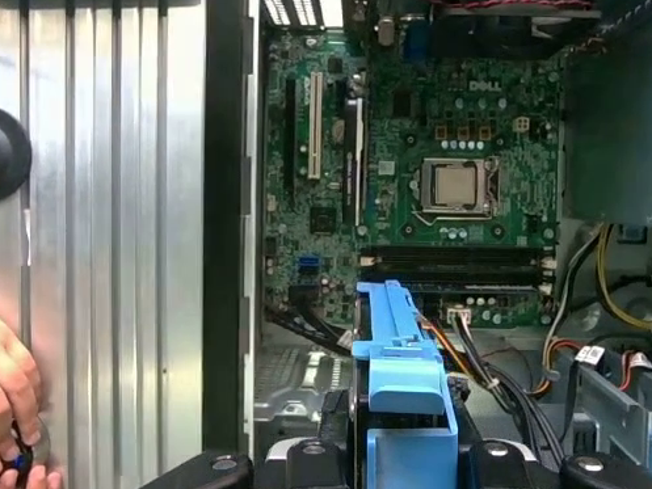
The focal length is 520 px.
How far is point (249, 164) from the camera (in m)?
0.28
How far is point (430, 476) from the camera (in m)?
0.12
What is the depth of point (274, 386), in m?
0.34
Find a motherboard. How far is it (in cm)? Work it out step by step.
Pixel: (411, 167)
Opposite edges: (265, 174), (556, 177)
Size in pixels = sqrt((556 - 265)**2 + (177 - 174)**2) = 291 px
Real size ~ 24.3 cm
Depth = focal length * real size / size in pixels = 520 * 24.3 / 291 = 43.4 cm
